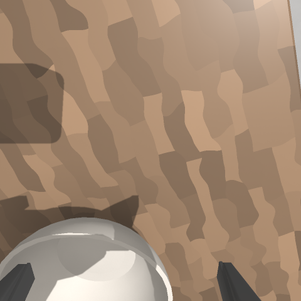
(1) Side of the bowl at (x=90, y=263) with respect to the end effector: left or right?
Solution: Left
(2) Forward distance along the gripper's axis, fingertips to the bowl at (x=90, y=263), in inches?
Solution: 3.2 inches
